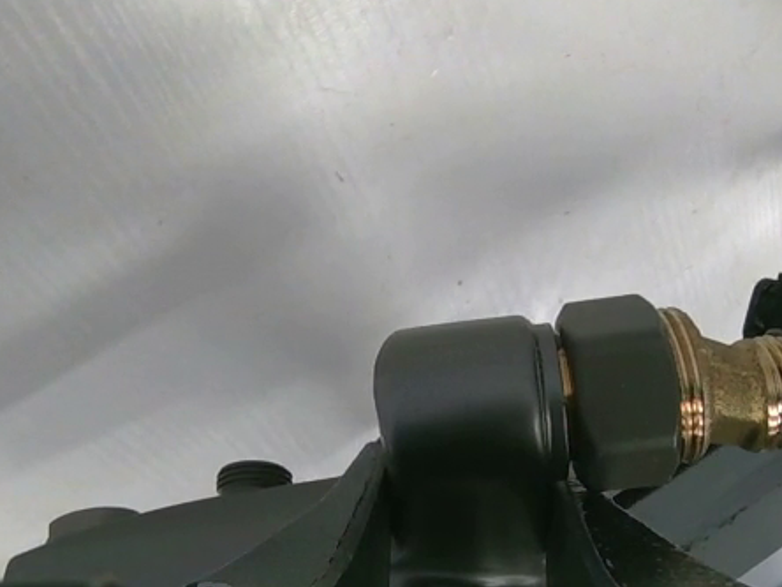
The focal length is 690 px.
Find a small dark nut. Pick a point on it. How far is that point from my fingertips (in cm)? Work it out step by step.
Where the fingertips would meet: at (475, 459), depth ≈ 14.9 cm
Small dark nut: at (613, 337), depth ≈ 12.1 cm
Forward = object depth − fingertip depth = 12.1 − 14.9 = -2.8 cm
Right of the fingertips ≈ 2.4 cm
Down from the fingertips ≈ -2.4 cm
Straight-line distance = √(forward² + right² + down²) = √((-2.8)² + 2.4² + (-2.4)²) = 4.4 cm
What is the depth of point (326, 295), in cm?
23.2
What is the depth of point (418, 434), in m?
0.119
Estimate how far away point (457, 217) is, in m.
0.239
